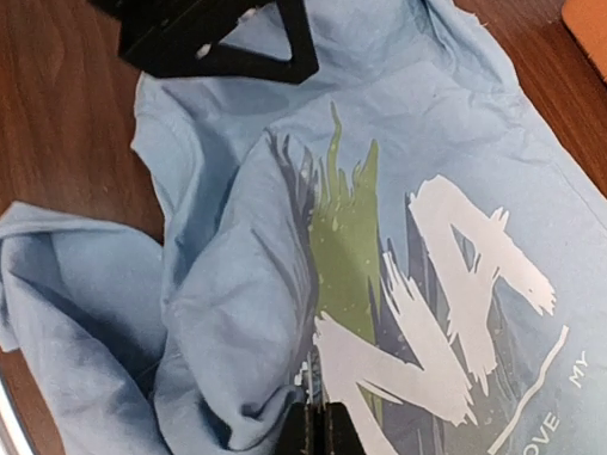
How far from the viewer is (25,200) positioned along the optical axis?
203mm

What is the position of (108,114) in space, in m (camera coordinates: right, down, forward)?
(-0.120, -0.068, 0.222)

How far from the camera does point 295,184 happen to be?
0.204 metres

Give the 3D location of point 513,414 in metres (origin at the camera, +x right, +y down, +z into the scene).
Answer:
(0.122, 0.113, 0.201)

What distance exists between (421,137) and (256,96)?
3.88 inches

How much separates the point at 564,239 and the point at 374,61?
0.562ft

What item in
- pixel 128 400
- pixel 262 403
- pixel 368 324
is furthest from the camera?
pixel 368 324

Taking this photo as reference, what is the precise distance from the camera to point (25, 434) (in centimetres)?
17.1

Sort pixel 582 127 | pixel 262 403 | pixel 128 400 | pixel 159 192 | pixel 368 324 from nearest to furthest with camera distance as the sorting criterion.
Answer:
1. pixel 262 403
2. pixel 128 400
3. pixel 159 192
4. pixel 368 324
5. pixel 582 127

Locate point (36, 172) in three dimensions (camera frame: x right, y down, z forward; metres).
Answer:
(-0.162, -0.031, 0.208)

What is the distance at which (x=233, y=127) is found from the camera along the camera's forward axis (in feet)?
0.669

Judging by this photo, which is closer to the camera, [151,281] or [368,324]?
[151,281]

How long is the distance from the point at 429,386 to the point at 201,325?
135 mm

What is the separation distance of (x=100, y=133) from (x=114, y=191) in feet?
0.131

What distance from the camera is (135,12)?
0.126 meters

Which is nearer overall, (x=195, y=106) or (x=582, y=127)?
(x=195, y=106)

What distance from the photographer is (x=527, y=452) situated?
195mm

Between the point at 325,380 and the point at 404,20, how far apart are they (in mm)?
229

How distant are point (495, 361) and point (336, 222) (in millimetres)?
123

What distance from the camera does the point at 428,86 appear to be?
234 millimetres

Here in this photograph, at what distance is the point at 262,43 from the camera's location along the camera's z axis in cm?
22.1

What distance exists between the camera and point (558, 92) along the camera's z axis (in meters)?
0.269

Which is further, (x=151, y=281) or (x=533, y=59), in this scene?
(x=533, y=59)
